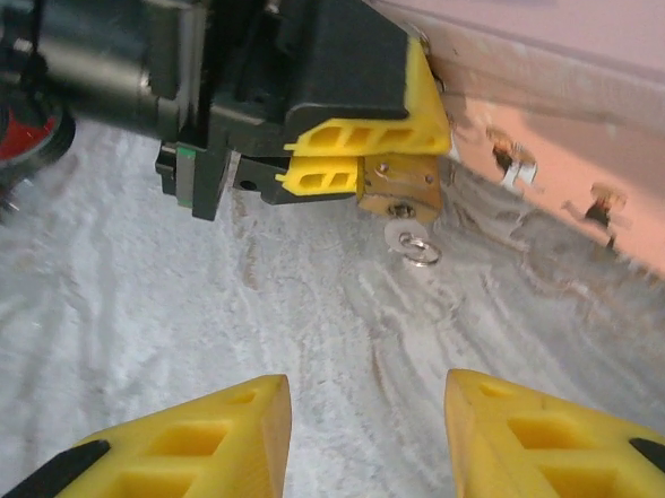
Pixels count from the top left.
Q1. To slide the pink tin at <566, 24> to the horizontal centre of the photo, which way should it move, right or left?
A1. left

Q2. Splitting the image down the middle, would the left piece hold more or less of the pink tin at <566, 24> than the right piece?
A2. less

